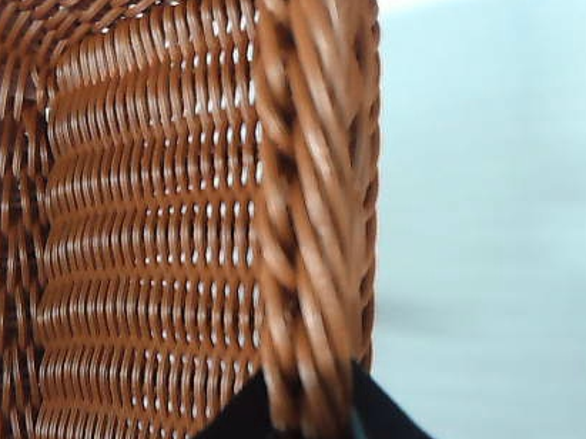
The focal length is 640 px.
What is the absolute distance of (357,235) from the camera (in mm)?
107

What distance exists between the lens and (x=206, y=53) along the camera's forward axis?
210mm

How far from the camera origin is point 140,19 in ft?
0.758

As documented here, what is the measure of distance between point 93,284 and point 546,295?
0.182 metres

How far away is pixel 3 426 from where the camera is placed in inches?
9.76

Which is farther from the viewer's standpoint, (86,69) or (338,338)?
(86,69)

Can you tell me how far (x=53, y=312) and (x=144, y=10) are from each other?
0.119 metres

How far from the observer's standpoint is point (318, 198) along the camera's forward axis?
10.2 centimetres

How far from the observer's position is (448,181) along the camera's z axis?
0.994 ft

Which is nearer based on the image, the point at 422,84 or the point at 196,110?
the point at 196,110

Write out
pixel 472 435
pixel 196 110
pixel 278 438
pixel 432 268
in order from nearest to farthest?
pixel 278 438, pixel 196 110, pixel 472 435, pixel 432 268

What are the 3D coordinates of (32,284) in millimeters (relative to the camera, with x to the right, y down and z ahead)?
(-104, 26, 261)

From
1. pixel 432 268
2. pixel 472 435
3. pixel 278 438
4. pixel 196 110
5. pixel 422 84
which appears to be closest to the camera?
pixel 278 438

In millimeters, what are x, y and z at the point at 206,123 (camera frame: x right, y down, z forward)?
(-28, -31, 208)

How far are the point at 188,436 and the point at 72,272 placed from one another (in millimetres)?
85

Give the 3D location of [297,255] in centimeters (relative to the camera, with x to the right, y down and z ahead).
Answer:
(0.1, 0.6, 10.3)

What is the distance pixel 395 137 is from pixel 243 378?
0.576 ft

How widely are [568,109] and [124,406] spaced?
8.76 inches

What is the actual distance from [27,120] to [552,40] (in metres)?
0.233

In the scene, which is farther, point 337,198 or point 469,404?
point 469,404

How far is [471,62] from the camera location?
31.6 cm

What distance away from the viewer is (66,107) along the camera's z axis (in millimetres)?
257

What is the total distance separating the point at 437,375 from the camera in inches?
10.95
